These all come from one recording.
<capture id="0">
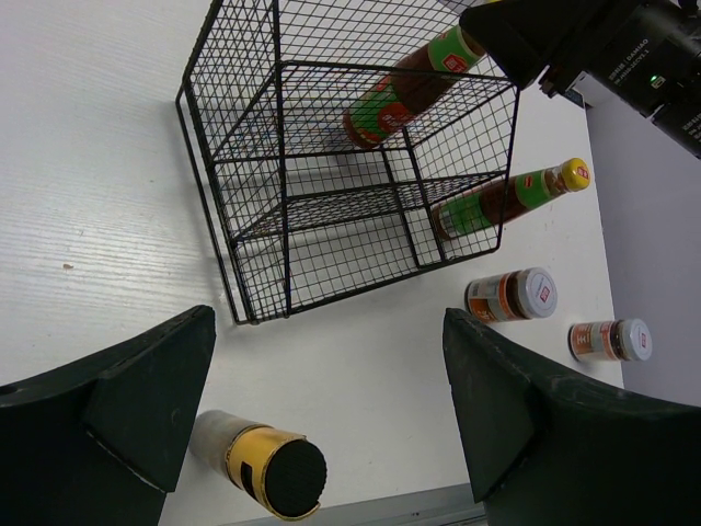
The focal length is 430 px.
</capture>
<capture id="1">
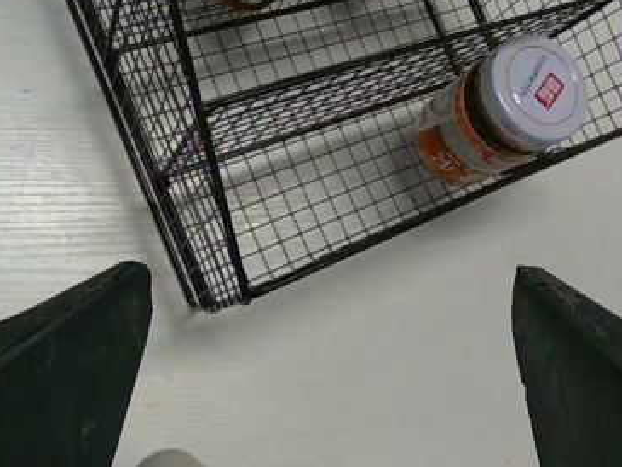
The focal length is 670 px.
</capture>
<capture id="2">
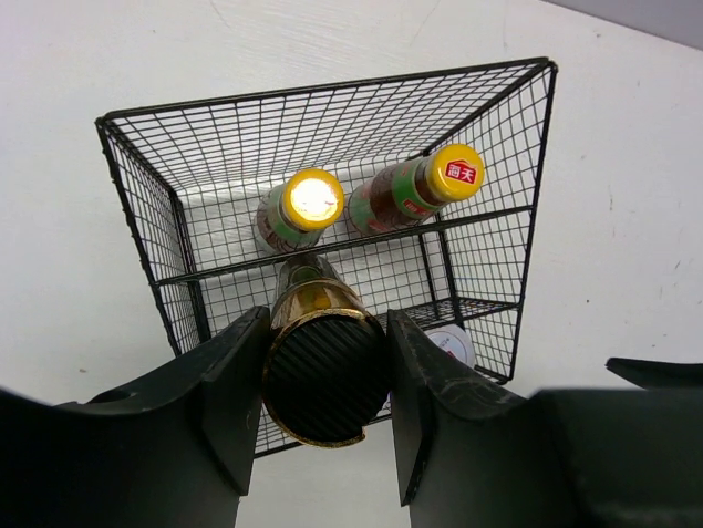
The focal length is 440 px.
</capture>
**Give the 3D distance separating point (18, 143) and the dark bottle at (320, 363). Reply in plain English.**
Close to 43.1 centimeters.

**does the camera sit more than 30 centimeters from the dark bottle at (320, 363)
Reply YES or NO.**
NO.

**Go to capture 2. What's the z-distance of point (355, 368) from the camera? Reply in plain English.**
12.6 centimeters.

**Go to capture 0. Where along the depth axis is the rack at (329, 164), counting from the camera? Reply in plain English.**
The depth is 49.2 centimeters.

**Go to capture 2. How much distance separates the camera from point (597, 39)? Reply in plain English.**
Roughly 54.7 centimeters from the viewpoint.

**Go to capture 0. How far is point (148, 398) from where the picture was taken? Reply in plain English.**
Its depth is about 10.0 centimeters.

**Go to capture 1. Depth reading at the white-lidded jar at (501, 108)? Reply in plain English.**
That's 33.4 centimeters.

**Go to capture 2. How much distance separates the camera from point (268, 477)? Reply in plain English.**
Close to 44.1 centimeters.

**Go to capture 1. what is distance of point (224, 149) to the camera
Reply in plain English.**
It's roughly 40.6 centimeters from the lens.

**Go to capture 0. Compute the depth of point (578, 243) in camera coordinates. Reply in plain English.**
That's 76.2 centimeters.

